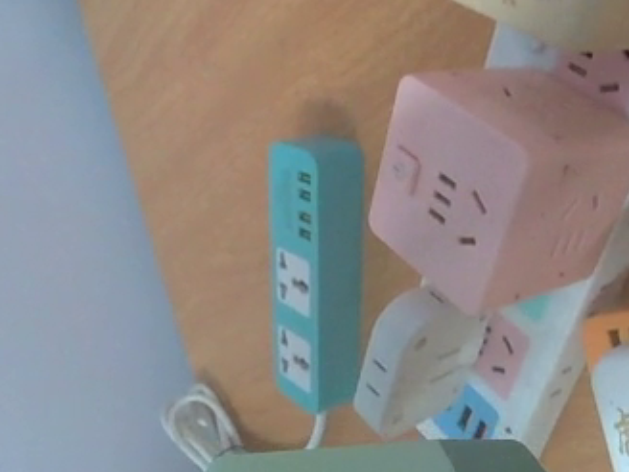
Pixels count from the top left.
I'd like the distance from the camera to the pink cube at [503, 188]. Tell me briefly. I'd estimate 21.2 centimetres.
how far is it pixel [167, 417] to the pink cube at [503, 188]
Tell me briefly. Around 46.9 centimetres, point to point.
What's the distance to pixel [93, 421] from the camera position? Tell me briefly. Somewhere near 67.2 centimetres.
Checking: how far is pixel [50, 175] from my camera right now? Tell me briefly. It's about 71.9 centimetres away.
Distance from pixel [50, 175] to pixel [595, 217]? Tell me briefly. 58.6 centimetres
